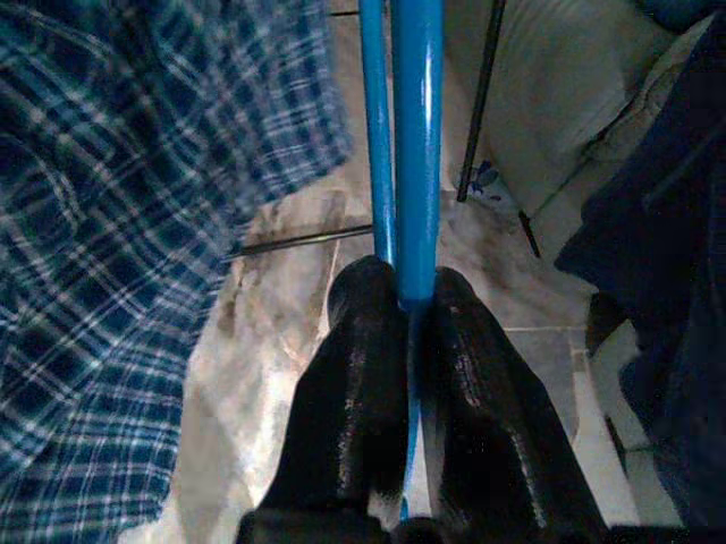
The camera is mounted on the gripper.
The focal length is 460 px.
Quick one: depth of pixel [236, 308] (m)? Approximately 0.807 m.
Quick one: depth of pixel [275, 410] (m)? Approximately 0.754 m.
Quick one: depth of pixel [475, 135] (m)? Approximately 0.749 m.
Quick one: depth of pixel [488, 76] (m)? Approximately 0.669 m.
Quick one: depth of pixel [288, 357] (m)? Approximately 0.788 m.
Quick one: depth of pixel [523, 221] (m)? Approximately 0.934 m.
